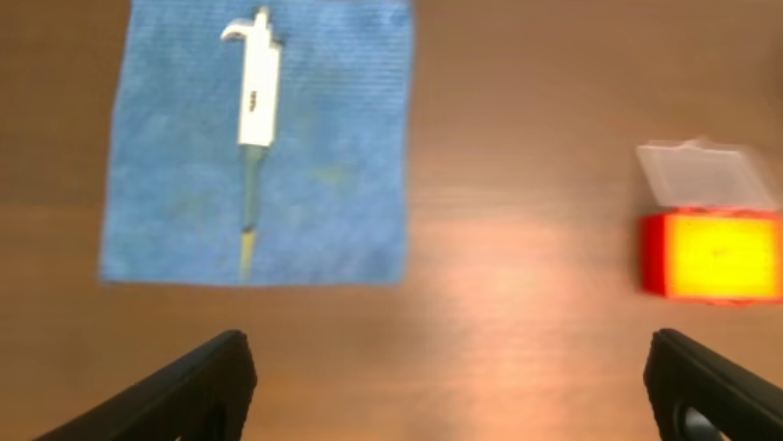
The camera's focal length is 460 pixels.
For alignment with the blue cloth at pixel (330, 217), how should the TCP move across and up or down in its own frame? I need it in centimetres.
left by 13.0 centimeters and down by 15.7 centimeters

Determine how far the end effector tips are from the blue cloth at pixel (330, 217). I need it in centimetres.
38.1 centimeters

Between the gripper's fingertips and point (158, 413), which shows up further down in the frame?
point (158, 413)

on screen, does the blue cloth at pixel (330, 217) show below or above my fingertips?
above

